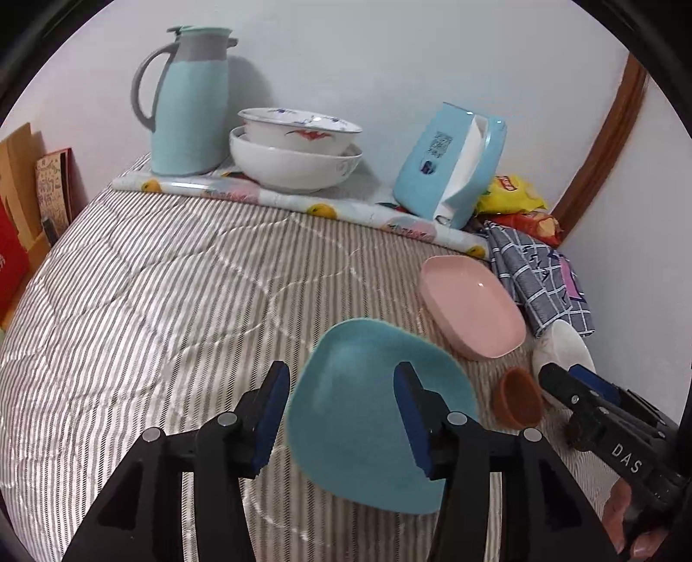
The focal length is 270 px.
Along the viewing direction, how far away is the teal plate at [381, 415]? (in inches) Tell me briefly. The teal plate at [381, 415] appears at a camera distance of 7.2 inches.
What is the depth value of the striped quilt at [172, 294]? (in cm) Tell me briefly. Measured from the camera, the striped quilt at [172, 294] is 21.0 centimeters away.
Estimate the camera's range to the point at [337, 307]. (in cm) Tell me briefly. The point at [337, 307] has a depth from the camera of 25.4 centimeters.
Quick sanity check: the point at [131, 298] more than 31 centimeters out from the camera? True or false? False.
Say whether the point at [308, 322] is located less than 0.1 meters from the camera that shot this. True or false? False.
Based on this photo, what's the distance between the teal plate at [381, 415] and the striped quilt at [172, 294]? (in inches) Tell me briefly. The distance from the teal plate at [381, 415] to the striped quilt at [172, 294] is 8.2 inches.
